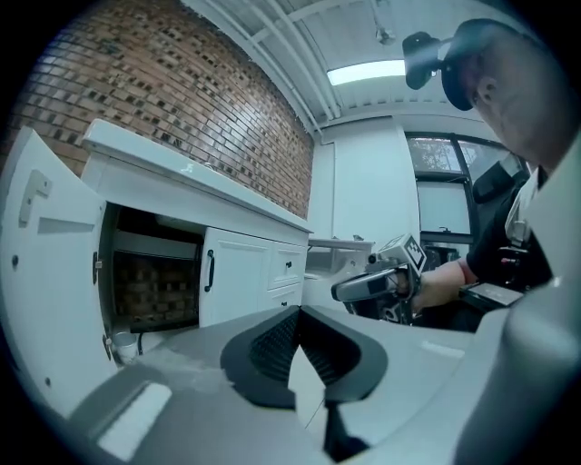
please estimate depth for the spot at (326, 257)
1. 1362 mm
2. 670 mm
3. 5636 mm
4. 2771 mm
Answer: 1
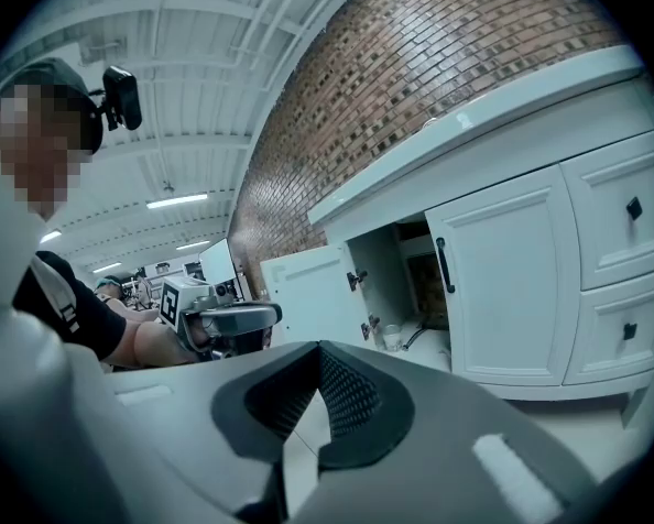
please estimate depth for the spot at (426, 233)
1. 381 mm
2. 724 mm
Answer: 2
